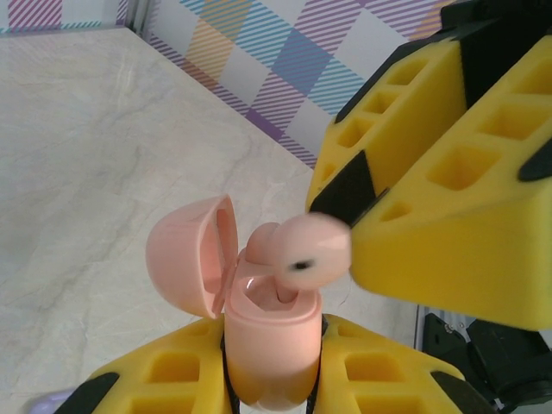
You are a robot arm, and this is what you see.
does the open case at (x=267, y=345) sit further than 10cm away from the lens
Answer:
no
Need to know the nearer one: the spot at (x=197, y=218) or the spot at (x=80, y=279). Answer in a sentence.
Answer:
That's the spot at (x=197, y=218).
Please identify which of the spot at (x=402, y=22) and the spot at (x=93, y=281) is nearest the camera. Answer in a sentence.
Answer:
The spot at (x=93, y=281) sits closer.
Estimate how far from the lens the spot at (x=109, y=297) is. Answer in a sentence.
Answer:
I'd estimate 30.7cm.
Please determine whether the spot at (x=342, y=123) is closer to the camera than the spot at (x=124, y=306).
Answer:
yes
